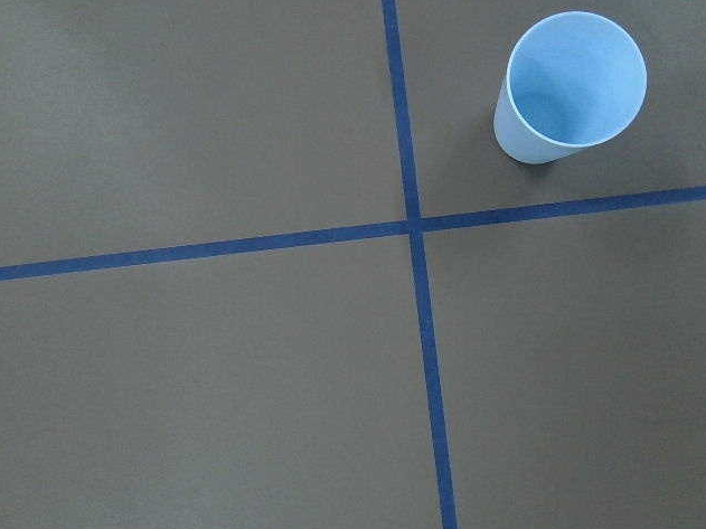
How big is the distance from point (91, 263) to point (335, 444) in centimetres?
22.4

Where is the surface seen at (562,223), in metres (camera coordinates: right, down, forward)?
(0.149, -0.029, 0.368)

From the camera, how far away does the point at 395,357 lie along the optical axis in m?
0.37

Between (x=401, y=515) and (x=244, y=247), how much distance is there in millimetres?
220

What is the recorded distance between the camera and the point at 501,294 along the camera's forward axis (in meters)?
0.37

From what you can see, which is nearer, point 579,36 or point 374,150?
point 579,36

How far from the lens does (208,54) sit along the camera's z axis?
392mm

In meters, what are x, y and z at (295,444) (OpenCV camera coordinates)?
(-0.041, 0.129, 0.370)

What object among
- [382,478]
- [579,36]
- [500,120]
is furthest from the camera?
[382,478]

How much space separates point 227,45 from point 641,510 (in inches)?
17.57

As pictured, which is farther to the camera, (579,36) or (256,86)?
(256,86)

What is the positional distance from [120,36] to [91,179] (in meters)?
0.11

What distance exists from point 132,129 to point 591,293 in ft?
1.17

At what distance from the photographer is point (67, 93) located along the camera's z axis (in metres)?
0.40

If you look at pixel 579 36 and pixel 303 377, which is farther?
pixel 303 377

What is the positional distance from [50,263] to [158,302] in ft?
0.29

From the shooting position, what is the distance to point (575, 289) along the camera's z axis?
0.36 meters

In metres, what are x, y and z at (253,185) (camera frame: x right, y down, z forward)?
(-0.073, -0.059, 0.383)

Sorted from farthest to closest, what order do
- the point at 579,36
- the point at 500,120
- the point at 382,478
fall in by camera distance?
the point at 382,478
the point at 500,120
the point at 579,36

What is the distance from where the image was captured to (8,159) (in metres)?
0.40

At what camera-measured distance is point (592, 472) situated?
1.172ft

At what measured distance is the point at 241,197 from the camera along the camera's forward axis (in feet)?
1.26

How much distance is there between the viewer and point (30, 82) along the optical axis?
0.40 meters
